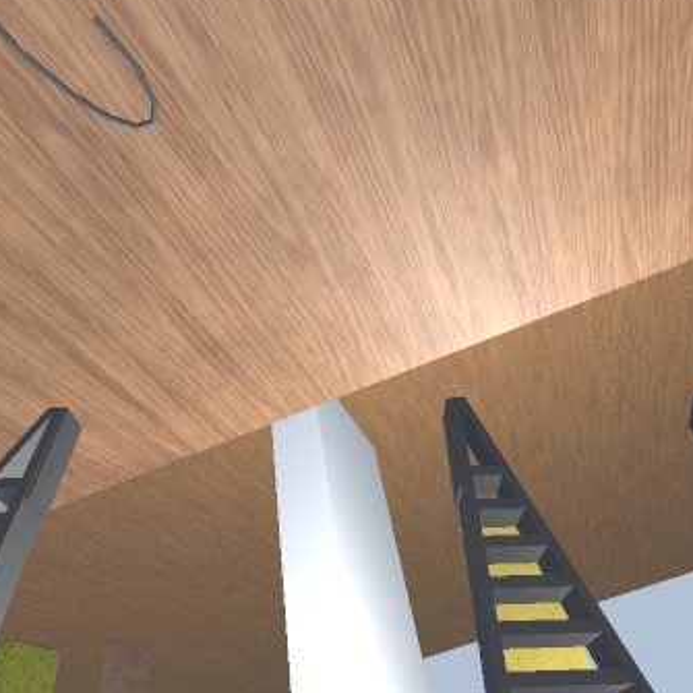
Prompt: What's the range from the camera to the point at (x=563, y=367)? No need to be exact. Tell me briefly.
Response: Depth: 1.68 m.

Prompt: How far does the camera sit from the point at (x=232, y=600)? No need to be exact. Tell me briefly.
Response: I'd estimate 2.59 m.

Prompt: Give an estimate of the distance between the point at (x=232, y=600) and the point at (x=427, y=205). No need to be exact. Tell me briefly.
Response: The distance is about 2.65 m.

